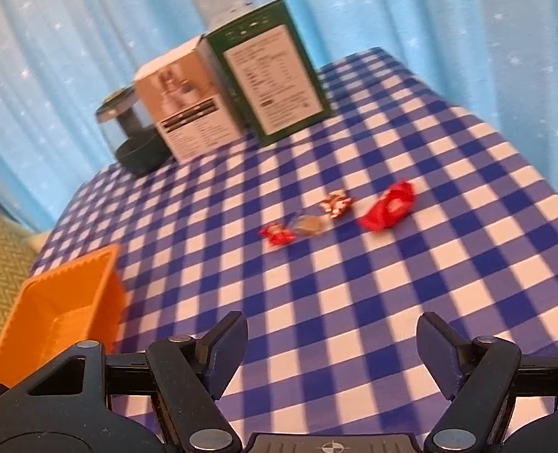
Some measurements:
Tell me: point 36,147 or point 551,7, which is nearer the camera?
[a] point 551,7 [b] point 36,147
a

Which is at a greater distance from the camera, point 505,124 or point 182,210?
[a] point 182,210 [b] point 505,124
b

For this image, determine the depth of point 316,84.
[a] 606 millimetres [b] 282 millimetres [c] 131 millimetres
a

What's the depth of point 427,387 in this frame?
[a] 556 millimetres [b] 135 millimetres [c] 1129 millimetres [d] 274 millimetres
d

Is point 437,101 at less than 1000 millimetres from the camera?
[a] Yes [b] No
a

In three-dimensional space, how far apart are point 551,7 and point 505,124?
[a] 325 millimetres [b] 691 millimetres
a

